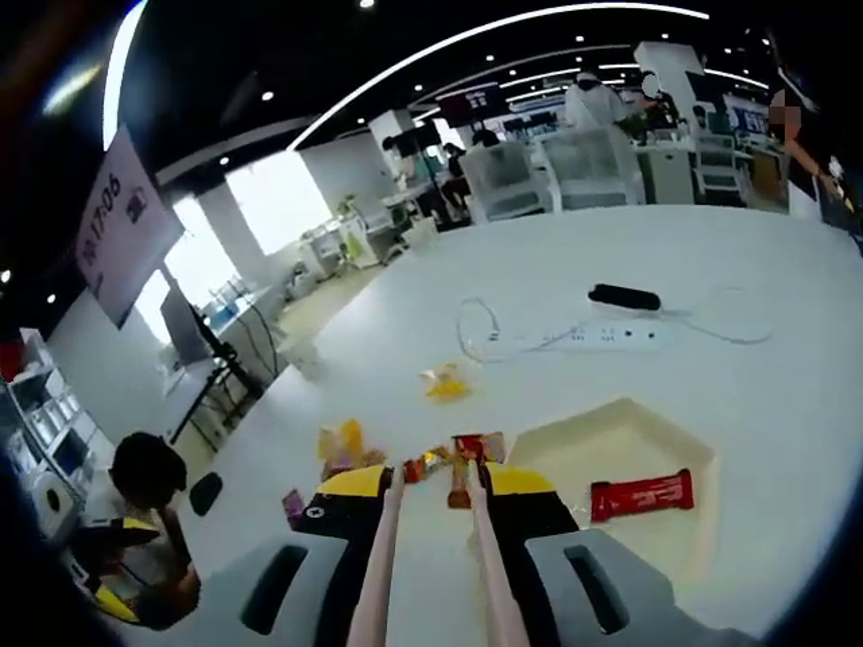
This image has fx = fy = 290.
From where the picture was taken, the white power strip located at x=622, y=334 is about 323 mm away.
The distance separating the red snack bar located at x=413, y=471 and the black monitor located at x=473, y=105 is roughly 2803 mm.
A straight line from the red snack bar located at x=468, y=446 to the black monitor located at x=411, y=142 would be 3988 mm long.
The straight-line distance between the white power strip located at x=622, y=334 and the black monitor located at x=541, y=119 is 6408 mm.
